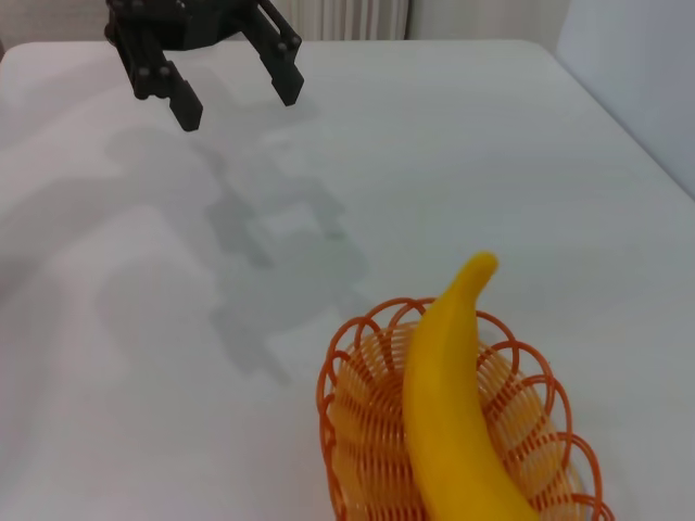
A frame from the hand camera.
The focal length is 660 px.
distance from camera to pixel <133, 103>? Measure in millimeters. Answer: 591 mm.
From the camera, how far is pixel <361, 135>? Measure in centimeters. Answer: 57.8 cm.
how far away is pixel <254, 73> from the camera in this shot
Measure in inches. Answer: 25.8 in.
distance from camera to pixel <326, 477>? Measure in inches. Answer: 12.7 in.
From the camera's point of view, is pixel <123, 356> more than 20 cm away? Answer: Yes.
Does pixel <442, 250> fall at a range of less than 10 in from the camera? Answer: No.
